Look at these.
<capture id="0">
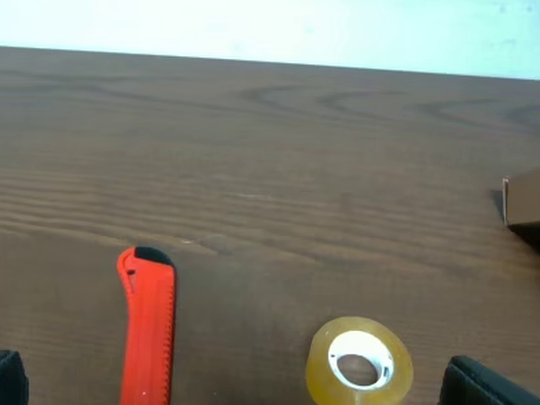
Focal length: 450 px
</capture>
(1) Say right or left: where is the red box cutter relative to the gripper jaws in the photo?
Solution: left
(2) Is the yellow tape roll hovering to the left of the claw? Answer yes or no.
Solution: no
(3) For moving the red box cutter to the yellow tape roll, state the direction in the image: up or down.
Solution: down
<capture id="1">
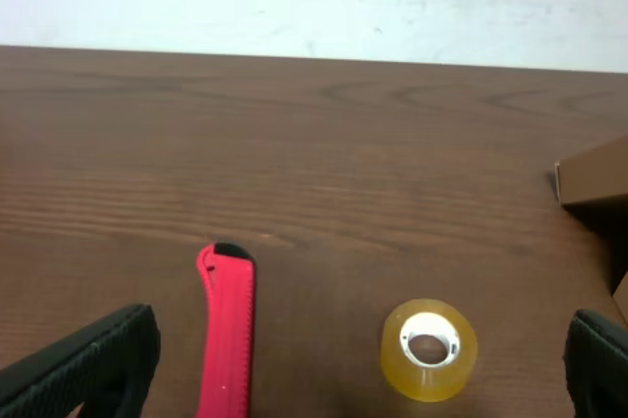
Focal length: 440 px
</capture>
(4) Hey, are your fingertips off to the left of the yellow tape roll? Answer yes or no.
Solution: yes
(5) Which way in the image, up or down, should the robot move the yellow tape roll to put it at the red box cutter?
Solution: up
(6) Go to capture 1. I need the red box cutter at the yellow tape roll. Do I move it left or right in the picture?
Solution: right
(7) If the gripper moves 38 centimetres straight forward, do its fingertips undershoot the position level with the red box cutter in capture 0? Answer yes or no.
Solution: no
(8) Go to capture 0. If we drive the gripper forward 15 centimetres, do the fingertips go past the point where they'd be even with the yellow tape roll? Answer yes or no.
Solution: yes
